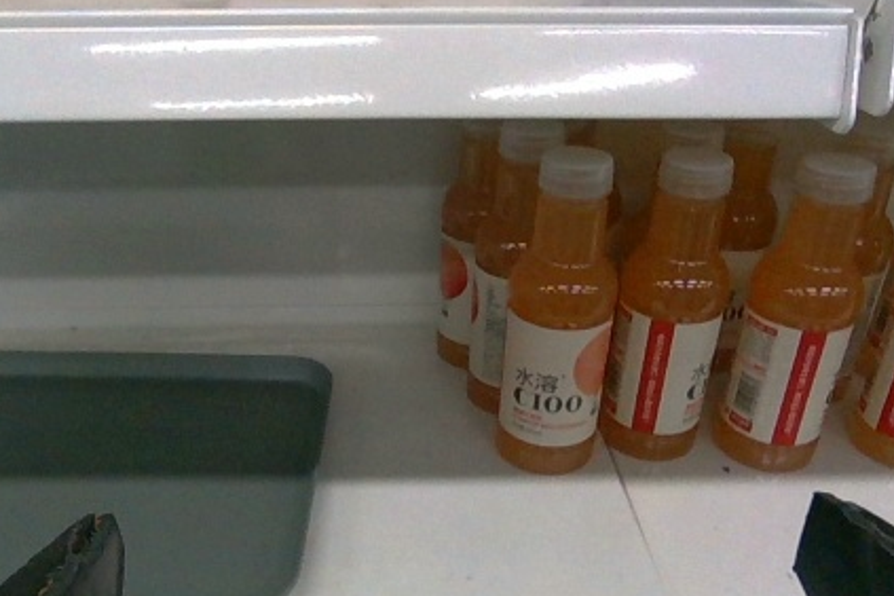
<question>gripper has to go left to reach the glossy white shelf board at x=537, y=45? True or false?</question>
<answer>false</answer>
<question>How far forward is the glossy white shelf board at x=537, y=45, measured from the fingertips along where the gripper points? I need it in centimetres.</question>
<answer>20.6 cm</answer>
